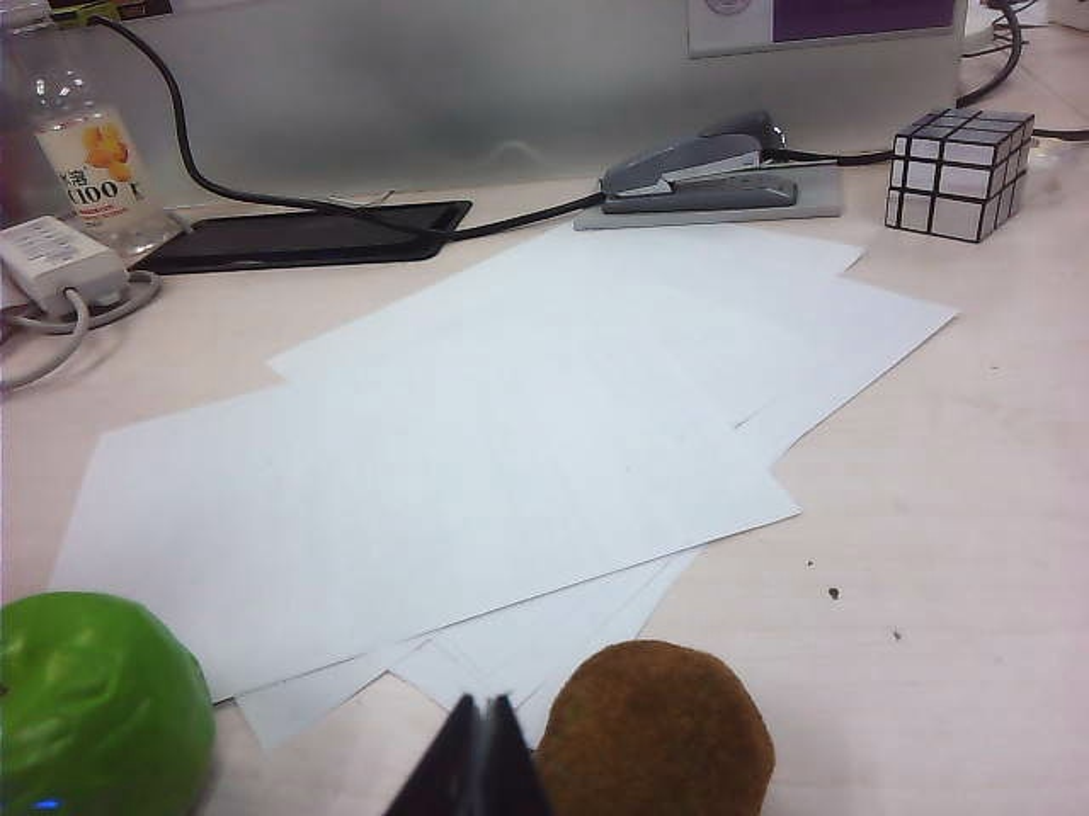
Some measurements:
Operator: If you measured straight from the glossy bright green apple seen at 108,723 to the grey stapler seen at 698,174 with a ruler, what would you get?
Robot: 47.2 cm.
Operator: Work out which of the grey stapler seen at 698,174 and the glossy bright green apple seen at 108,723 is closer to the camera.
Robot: The glossy bright green apple.
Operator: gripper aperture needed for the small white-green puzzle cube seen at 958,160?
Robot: 7.8 cm.
